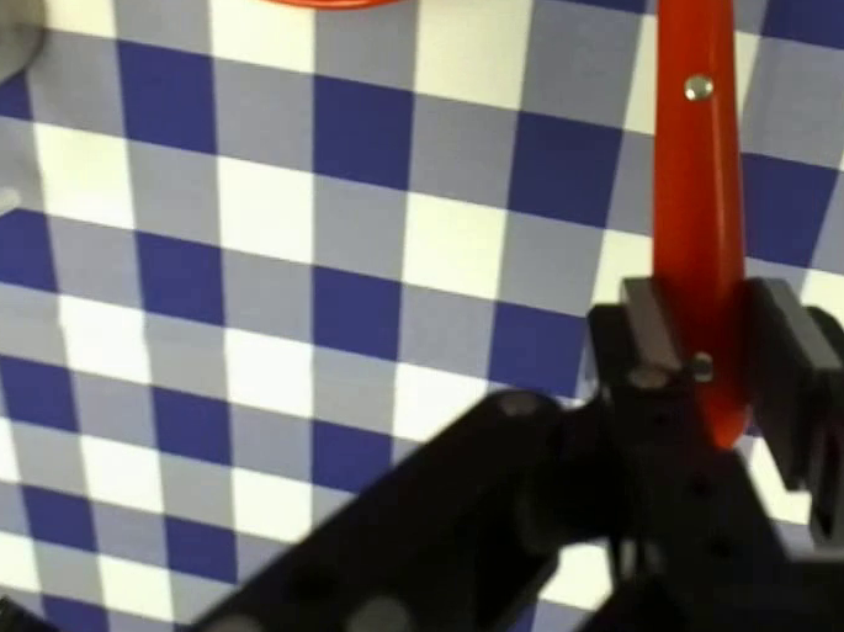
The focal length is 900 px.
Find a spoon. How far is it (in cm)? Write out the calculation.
Pixel: (697, 128)
Opposite edges: (654, 121), (738, 121)
Span in pixels = 738 − 654 = 84 px
Physical span ≈ 1.5 cm
Depth = focal length × physical span / span in pixels = 900 × 1.5 / 84 = 16.1 cm
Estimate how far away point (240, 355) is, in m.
0.42
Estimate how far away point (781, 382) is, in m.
0.14
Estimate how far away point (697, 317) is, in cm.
16.2
